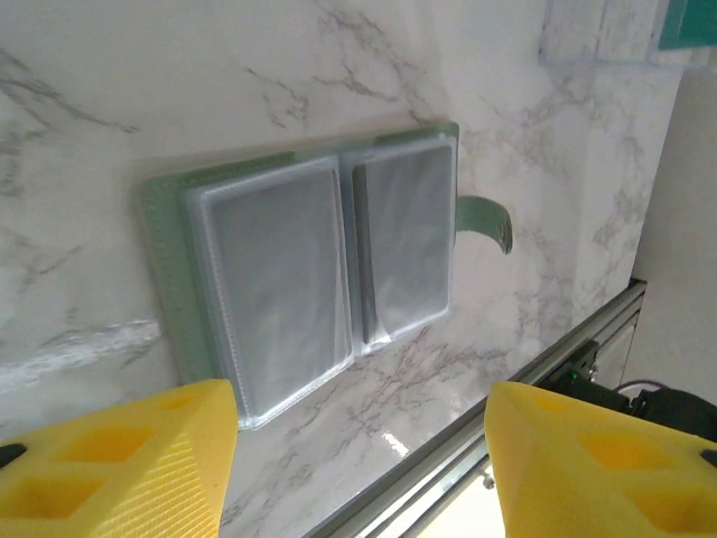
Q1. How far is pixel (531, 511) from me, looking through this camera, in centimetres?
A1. Roughly 7.1 centimetres from the viewpoint.

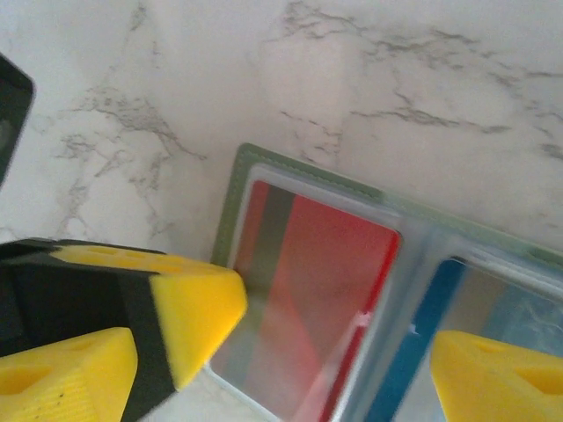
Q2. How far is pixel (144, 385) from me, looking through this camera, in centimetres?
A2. Roughly 9.6 centimetres from the viewpoint.

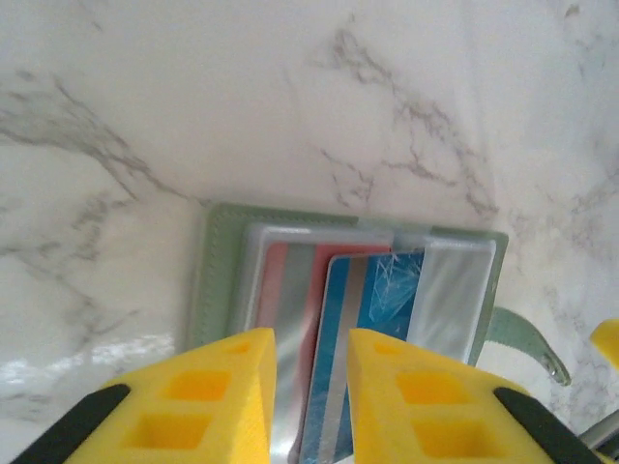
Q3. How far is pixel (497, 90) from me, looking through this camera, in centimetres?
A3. Roughly 17.1 centimetres from the viewpoint.

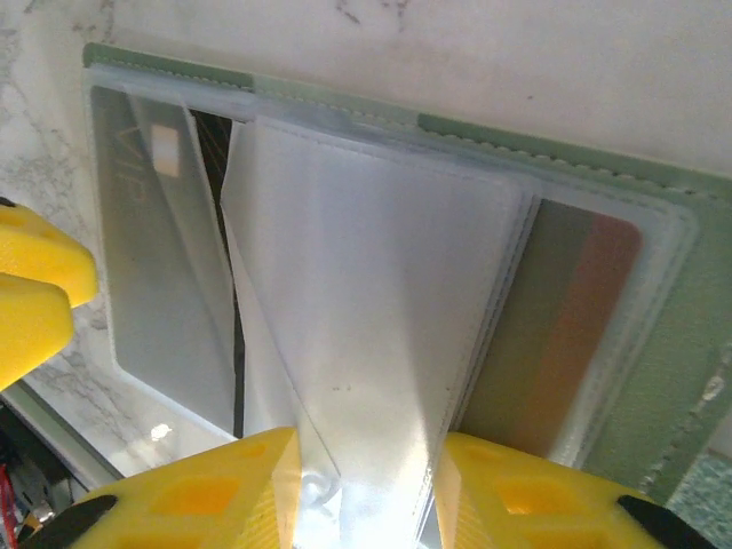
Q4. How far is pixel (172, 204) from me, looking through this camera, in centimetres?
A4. Roughly 10.8 centimetres from the viewpoint.

